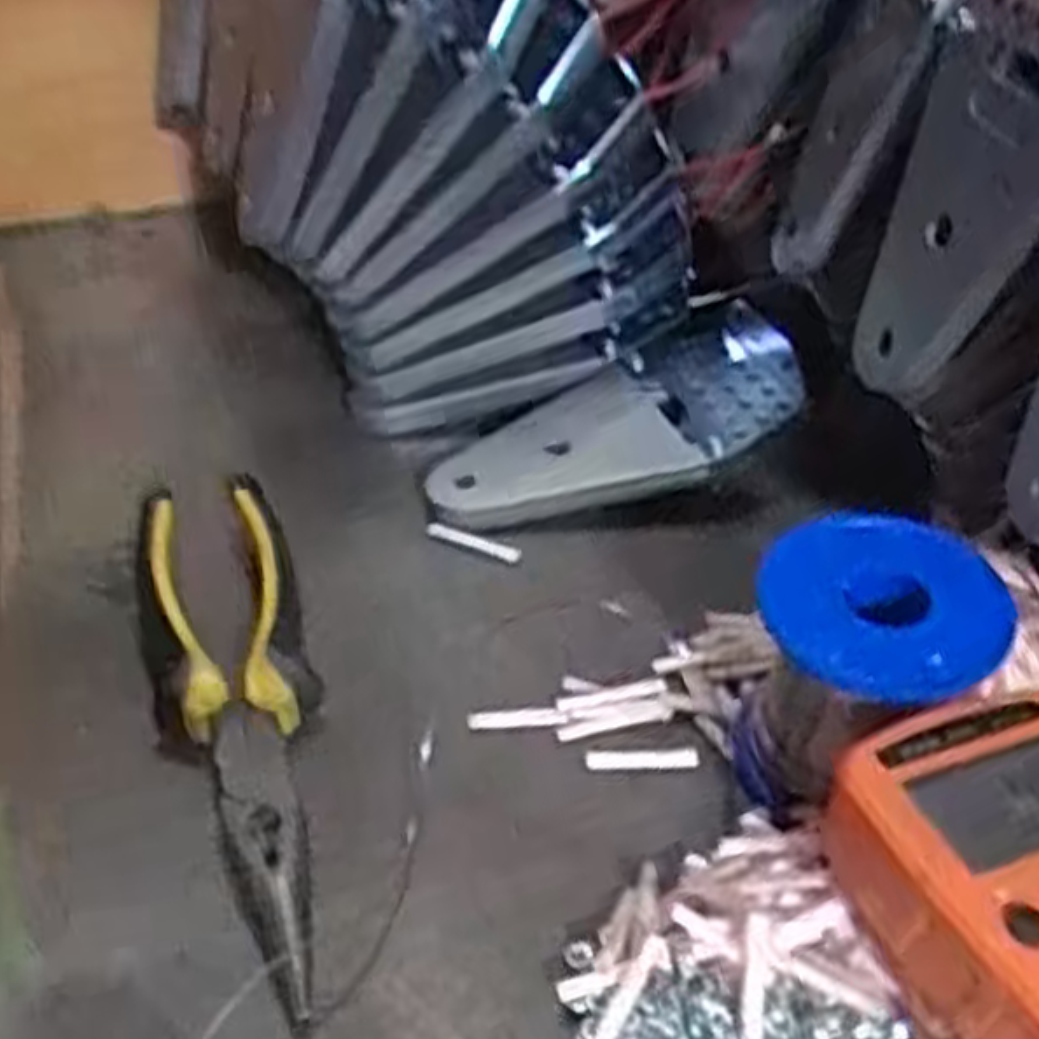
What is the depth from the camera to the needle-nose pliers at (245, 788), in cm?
37.2
